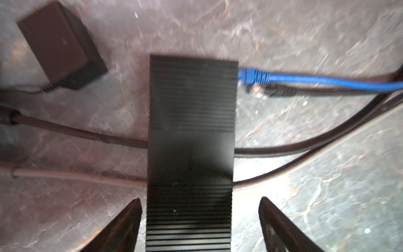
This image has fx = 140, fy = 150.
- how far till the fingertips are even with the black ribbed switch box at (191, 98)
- About 4.4 cm, forward only.
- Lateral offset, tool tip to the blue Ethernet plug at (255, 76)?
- Approximately 5.4 cm to the right.
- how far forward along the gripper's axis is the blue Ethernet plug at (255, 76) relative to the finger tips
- That'd be 7.7 cm.
